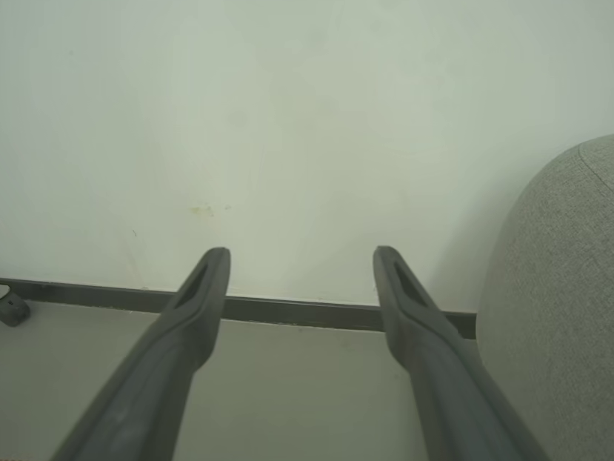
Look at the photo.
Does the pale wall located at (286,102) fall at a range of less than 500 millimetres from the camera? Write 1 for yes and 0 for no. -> 1
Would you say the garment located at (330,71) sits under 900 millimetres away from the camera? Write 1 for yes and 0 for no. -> I can't find the garment in this picture.
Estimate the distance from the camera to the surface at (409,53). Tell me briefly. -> Somewhere near 336 millimetres.
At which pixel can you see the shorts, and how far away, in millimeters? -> I don't see any shorts in this image.
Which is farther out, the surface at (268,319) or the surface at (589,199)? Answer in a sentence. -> The surface at (268,319) is further away.
